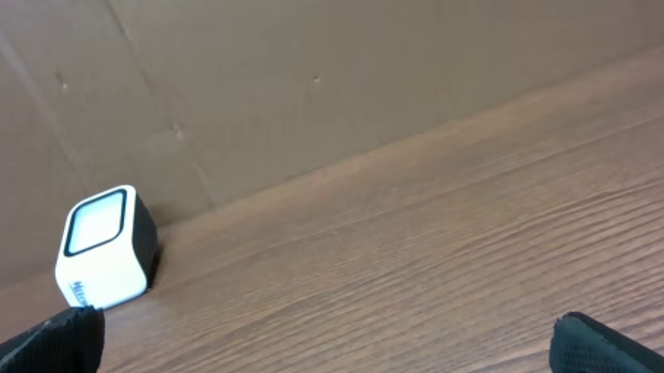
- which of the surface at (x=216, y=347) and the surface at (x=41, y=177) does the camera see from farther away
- Comparing how far the surface at (x=216, y=347) and the surface at (x=41, y=177) are from the camera, the farther is the surface at (x=41, y=177).
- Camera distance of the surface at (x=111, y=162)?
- In camera coordinates, the surface at (x=111, y=162) has a depth of 62.9 cm.
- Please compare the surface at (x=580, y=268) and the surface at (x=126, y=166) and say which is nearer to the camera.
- Of the surface at (x=580, y=268) and the surface at (x=126, y=166), the camera is closer to the surface at (x=580, y=268).
